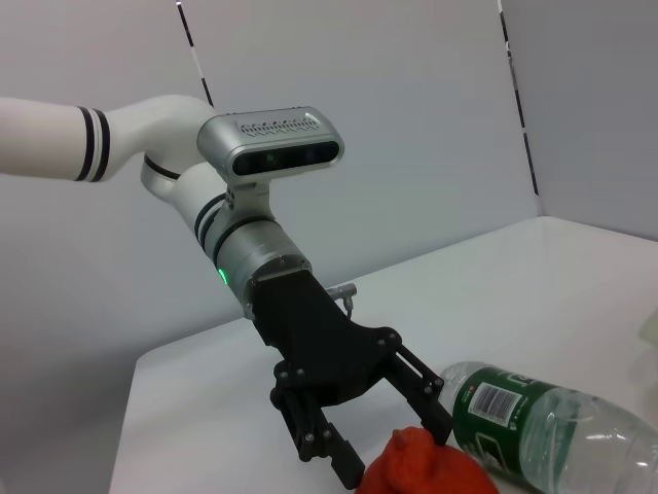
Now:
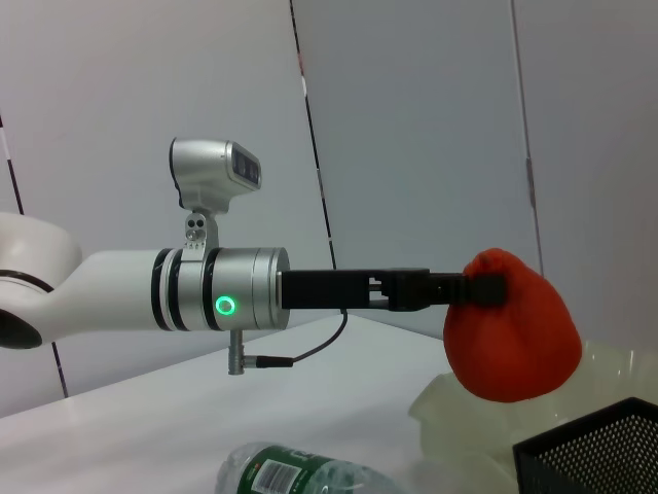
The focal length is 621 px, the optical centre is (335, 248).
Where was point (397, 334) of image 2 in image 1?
[607, 237]
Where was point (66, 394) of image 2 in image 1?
hidden
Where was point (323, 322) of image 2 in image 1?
[518, 225]
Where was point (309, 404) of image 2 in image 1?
[513, 316]
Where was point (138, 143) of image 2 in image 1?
[319, 51]
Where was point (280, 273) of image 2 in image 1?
moved
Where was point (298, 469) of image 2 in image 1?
[518, 396]
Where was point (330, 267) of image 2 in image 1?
[524, 165]
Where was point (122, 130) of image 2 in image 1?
[303, 39]
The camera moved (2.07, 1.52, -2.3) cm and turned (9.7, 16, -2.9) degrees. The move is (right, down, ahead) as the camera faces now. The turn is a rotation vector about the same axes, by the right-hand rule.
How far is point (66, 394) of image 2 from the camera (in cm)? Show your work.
Same point in image 1: hidden, so can't triangulate
Depth by eye ≈ 81.4 cm
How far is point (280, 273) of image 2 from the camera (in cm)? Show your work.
Same point in image 1: it moved, so can't triangulate
Depth by eye ≈ 40.8 cm
